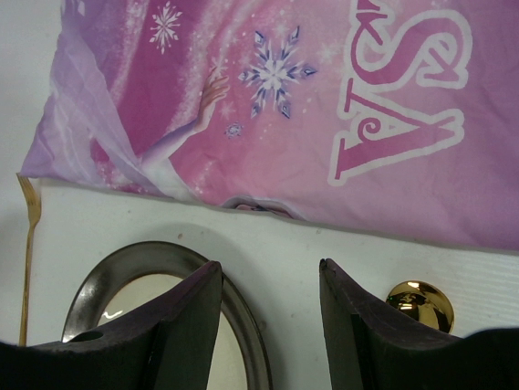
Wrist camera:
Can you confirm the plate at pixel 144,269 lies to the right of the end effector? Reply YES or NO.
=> NO
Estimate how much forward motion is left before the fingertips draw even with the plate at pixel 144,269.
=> about 9.0 centimetres
